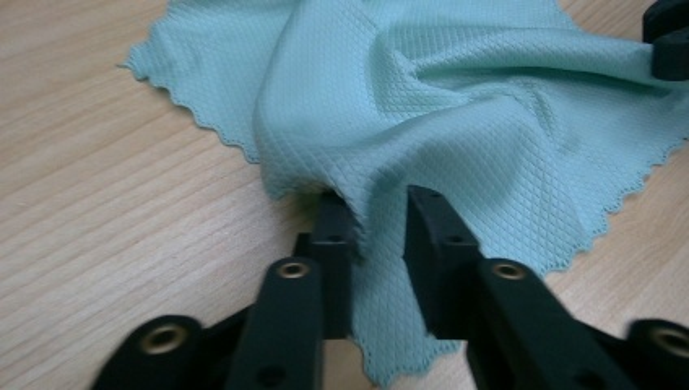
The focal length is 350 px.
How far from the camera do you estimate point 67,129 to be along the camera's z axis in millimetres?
140

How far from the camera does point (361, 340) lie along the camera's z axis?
11.7cm

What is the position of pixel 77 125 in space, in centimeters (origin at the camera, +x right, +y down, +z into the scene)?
(-10.7, -2.8, 14.1)

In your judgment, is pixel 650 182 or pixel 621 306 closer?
pixel 621 306

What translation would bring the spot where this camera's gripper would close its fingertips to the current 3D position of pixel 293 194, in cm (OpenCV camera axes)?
(-2.9, -0.7, 2.0)

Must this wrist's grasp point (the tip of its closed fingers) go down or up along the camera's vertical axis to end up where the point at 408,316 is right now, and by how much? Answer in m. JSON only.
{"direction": "down", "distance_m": 0.029}

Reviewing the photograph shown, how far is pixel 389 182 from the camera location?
0.106 meters

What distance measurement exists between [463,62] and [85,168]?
16.4 centimetres

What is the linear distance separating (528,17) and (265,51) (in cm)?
14.8

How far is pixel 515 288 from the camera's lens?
64mm

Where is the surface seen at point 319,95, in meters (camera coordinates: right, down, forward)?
(-0.010, -0.041, 0.145)

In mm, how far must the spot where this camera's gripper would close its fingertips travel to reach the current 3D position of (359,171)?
21

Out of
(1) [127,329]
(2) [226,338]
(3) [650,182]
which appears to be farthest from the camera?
(3) [650,182]

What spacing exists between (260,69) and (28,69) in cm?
9.8

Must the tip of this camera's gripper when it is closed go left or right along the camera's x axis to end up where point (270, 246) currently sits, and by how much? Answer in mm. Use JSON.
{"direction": "left", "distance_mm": 37}

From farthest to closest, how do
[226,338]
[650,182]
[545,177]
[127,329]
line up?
[650,182]
[545,177]
[127,329]
[226,338]

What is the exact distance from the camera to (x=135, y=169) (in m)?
0.135

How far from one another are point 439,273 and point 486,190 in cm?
6.0

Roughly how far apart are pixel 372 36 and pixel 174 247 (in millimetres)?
127

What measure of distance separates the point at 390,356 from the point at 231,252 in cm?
6.5

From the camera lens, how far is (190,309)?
0.380 feet

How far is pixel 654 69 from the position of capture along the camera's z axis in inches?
6.13

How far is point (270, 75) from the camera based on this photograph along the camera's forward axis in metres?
0.142

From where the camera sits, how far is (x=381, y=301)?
4.06 inches

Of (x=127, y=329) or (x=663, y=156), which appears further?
(x=663, y=156)

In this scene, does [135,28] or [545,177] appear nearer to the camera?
[545,177]

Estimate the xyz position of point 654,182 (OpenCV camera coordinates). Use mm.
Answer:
(141, -5, 158)
